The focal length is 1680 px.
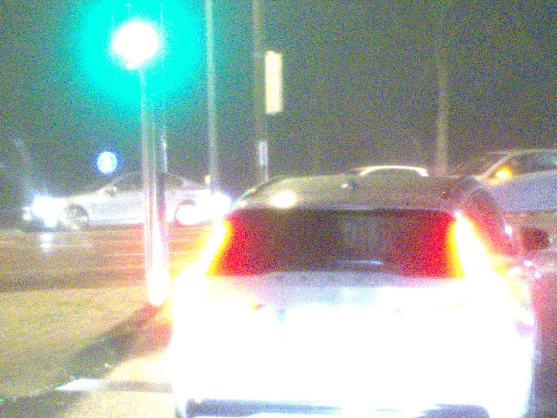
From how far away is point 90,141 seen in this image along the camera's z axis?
51280mm

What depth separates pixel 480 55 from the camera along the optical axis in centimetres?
5377

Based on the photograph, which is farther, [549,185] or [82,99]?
[82,99]

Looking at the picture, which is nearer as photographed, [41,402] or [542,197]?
[41,402]

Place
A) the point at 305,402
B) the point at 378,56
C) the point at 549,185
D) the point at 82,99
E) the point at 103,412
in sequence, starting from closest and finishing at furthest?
the point at 305,402 → the point at 103,412 → the point at 549,185 → the point at 378,56 → the point at 82,99

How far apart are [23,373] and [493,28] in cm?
4284

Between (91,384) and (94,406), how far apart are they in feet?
3.04

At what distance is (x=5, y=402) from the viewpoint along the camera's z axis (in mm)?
10548

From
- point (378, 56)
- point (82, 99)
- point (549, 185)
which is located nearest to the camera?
point (549, 185)

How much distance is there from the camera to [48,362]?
11712 millimetres

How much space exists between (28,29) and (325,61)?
452 inches

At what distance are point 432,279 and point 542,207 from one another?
3014 centimetres

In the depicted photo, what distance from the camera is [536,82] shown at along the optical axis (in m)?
64.9

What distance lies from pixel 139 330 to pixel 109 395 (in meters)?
2.86

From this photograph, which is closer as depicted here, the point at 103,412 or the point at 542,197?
the point at 103,412

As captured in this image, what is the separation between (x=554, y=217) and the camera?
3414 cm

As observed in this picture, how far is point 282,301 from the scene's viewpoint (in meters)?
7.70

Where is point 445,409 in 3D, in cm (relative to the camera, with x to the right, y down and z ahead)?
(76, 90, 759)

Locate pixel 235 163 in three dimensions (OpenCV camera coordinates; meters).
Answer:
(-0.81, -0.86, 31.68)

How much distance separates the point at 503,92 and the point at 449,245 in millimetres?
46530

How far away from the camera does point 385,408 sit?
7.59 meters

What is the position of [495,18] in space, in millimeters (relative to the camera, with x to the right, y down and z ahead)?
(6567, -5730, 50721)

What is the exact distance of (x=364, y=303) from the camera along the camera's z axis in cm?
764
